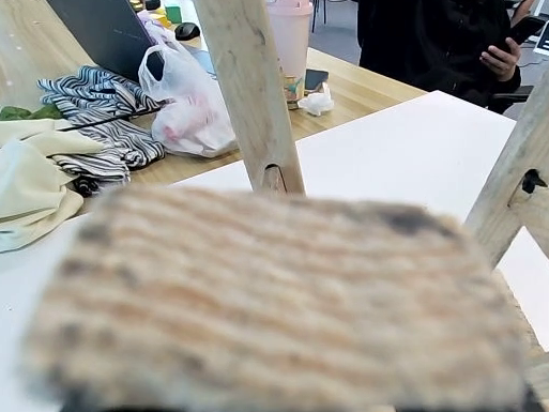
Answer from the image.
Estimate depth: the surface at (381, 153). 19.4 inches
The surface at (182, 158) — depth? 19.5 inches
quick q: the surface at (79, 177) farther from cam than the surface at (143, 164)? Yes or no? no
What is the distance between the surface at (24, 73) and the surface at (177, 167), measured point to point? 19.3 inches
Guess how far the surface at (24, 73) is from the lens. 28.1 inches
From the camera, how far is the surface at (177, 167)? 18.7 inches
